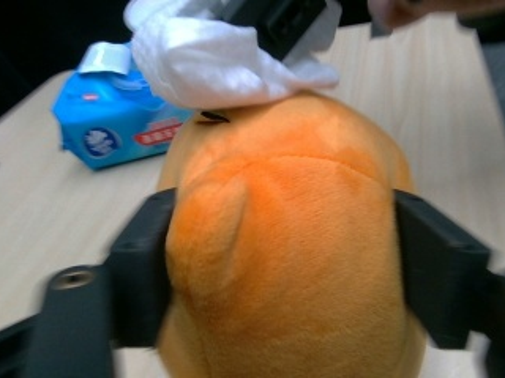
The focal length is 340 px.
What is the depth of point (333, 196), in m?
0.07
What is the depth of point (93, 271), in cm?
6.5
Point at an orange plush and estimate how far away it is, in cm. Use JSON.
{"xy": [289, 309], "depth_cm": 7.2}
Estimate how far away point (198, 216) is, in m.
0.07
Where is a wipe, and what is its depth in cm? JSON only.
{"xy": [205, 66], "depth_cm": 8.7}
